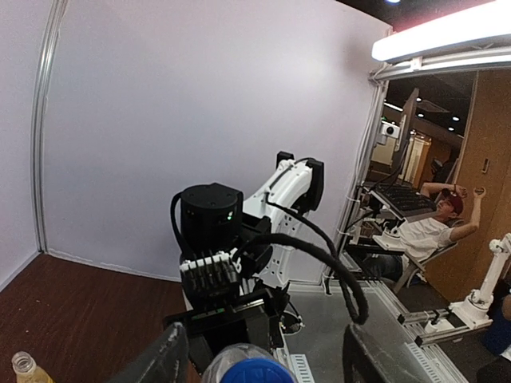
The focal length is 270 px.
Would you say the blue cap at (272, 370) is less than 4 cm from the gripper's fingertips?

yes

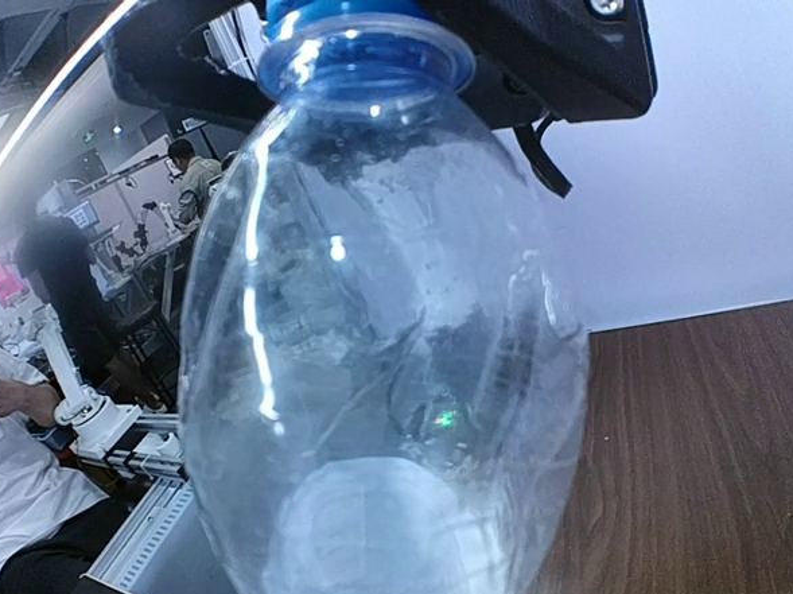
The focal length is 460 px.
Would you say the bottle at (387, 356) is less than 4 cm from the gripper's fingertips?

no

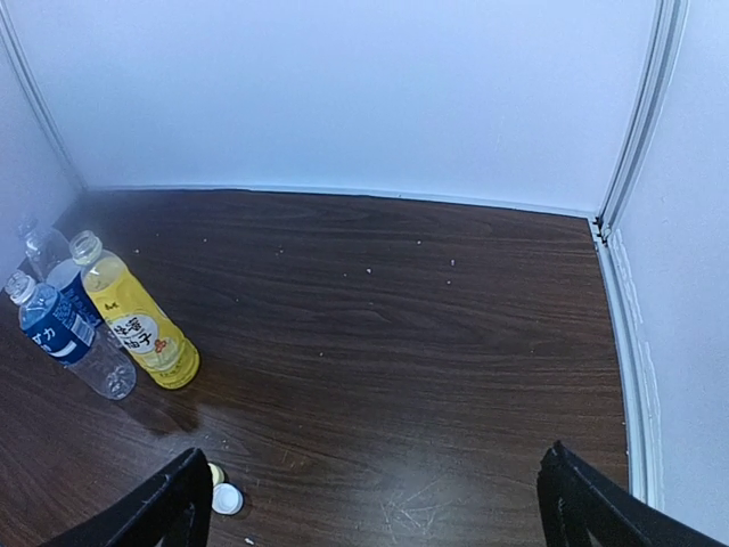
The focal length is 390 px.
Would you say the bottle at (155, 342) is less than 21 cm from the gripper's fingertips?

no

